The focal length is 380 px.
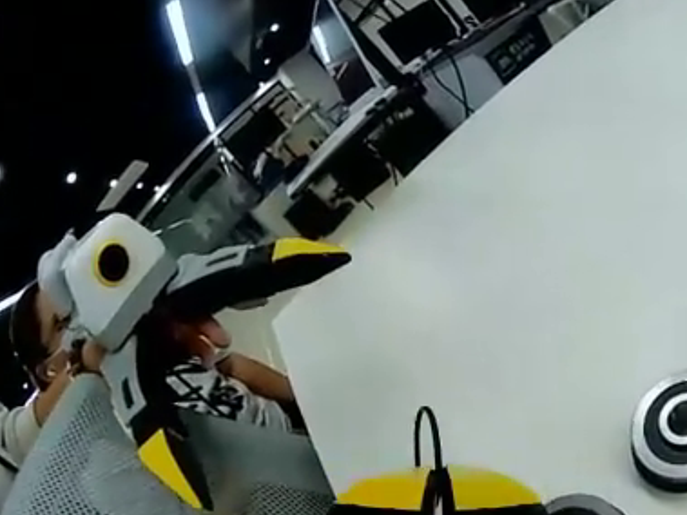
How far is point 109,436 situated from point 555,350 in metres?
0.277

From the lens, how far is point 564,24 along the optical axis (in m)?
1.624

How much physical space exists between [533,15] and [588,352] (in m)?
2.341

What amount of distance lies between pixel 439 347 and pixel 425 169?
0.369 m

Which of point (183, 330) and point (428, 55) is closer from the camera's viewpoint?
point (183, 330)

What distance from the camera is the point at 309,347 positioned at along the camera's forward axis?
15.47 inches

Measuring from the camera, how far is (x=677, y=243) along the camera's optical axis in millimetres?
143

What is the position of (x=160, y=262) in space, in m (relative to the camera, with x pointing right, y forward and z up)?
(-0.123, 0.237, -0.001)

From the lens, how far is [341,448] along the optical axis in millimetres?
235

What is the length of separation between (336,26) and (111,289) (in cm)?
66.4

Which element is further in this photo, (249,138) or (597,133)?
(249,138)

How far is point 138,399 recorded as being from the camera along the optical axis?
0.594ft

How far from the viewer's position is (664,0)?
41.9 centimetres

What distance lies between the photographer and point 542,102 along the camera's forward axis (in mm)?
422

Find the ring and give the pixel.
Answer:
[426, 430]

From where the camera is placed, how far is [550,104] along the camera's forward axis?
401 millimetres

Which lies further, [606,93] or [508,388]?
[606,93]

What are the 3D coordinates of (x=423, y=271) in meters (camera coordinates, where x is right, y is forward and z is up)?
(0.069, 0.327, -0.012)
